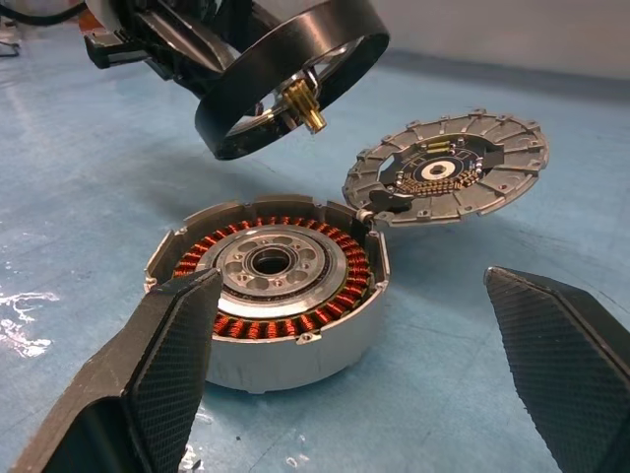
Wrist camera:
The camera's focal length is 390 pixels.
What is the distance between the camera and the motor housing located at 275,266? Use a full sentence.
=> The distance from the camera to the motor housing located at 275,266 is 17 cm.
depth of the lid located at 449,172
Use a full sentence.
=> In this image, the depth of the lid located at 449,172 is roughly 19 cm.
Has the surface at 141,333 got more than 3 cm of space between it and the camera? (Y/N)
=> Y
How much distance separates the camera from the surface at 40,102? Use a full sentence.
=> From where the picture was taken, the surface at 40,102 is about 46 cm away.
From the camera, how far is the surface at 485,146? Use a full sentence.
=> The distance between the camera and the surface at 485,146 comes out to 20 cm.
